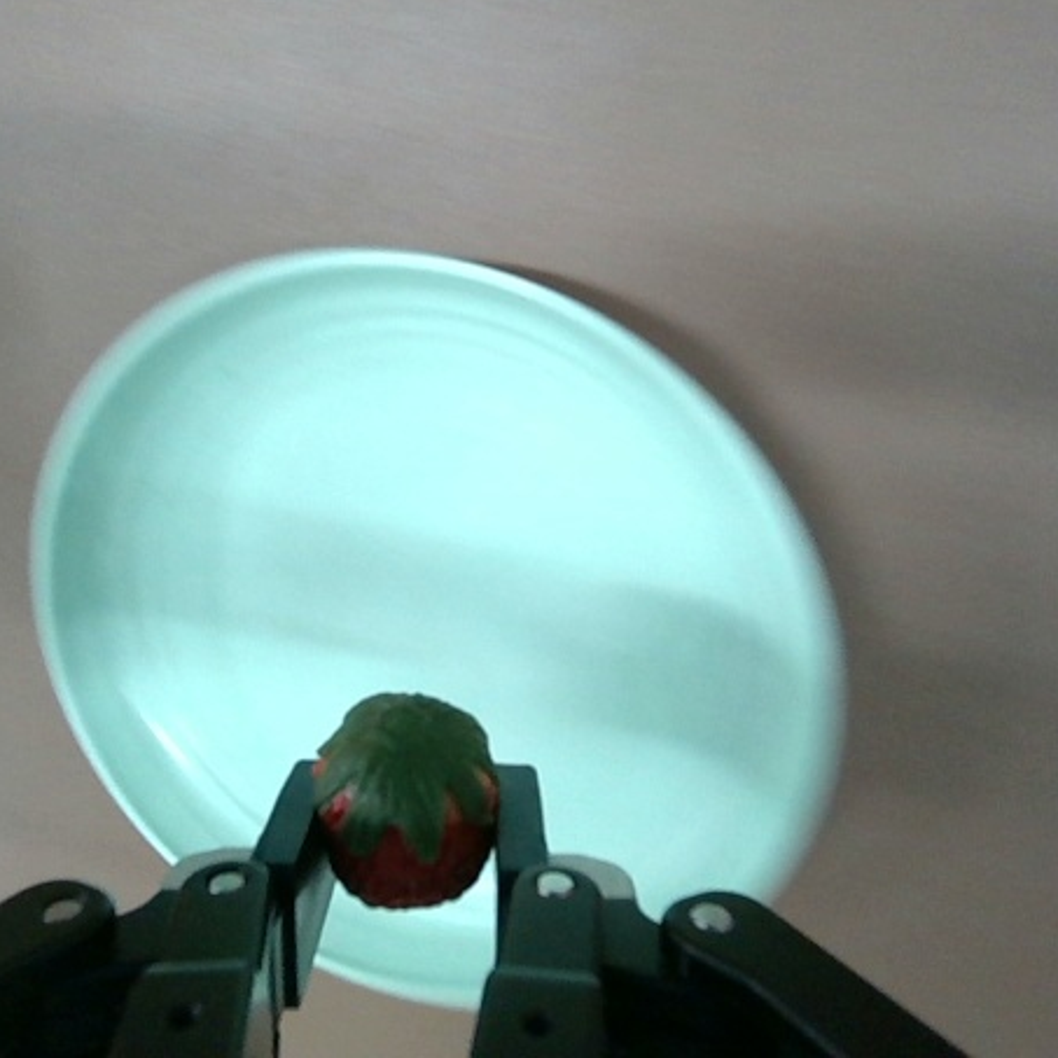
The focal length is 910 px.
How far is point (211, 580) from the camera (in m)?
0.25
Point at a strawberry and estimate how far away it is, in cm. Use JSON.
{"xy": [407, 804], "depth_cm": 13.3}
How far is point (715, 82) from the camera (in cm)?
18.1
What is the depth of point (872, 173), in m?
0.18
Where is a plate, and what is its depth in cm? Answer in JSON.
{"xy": [253, 521], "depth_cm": 23.9}
